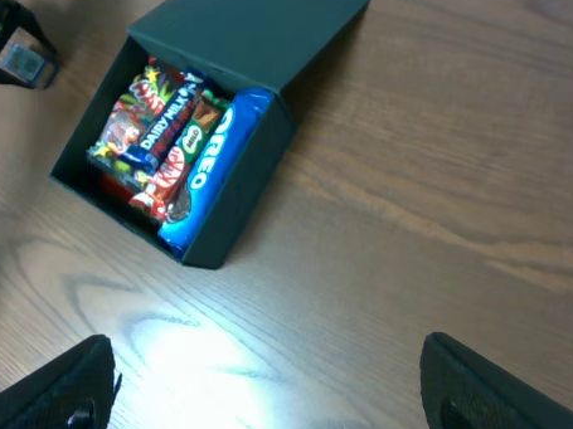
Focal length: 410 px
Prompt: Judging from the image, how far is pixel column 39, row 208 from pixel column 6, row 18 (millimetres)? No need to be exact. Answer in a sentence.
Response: The distance separating pixel column 39, row 208 and pixel column 6, row 18 is roughly 234 mm.

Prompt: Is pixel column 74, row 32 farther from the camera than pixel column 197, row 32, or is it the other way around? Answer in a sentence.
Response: Of pixel column 74, row 32 and pixel column 197, row 32, the camera is farther from pixel column 74, row 32.

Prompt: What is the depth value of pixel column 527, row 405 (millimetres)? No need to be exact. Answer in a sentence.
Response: Pixel column 527, row 405 has a depth from the camera of 64 mm.

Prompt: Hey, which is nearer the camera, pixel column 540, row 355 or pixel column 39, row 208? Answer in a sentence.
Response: In the comparison between pixel column 540, row 355 and pixel column 39, row 208, the closer to the camera is pixel column 540, row 355.

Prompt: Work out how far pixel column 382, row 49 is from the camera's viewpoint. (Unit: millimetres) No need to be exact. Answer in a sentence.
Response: The depth of pixel column 382, row 49 is 443 mm.

